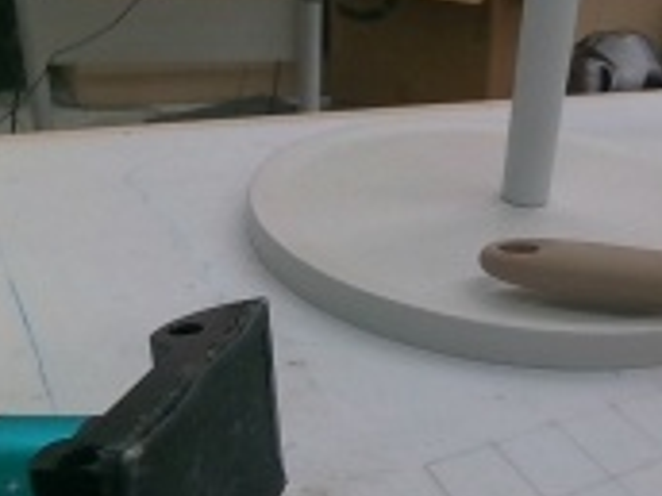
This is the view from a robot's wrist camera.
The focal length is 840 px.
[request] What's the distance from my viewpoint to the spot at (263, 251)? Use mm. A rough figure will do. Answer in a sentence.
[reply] The spot at (263, 251) sits about 297mm away.
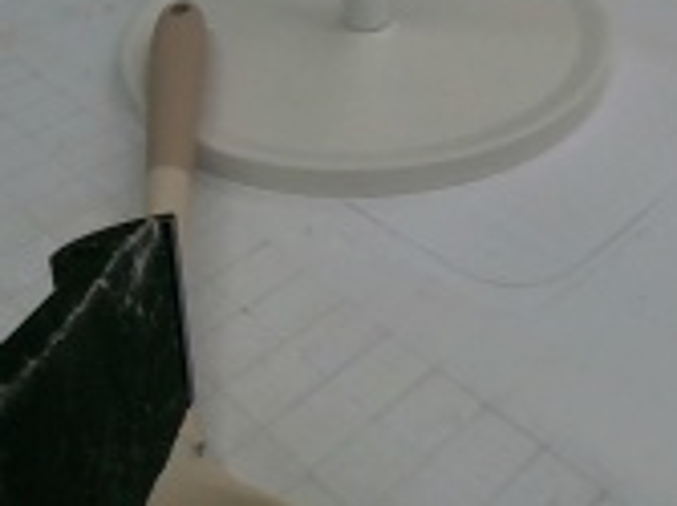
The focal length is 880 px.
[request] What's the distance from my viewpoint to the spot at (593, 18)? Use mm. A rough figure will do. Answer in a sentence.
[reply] The spot at (593, 18) sits about 371mm away.
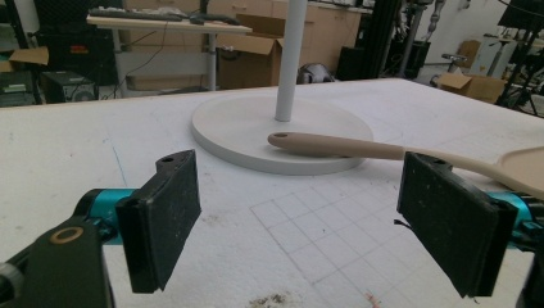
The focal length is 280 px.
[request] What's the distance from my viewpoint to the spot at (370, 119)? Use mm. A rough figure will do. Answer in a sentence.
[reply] The spot at (370, 119) sits about 397mm away.
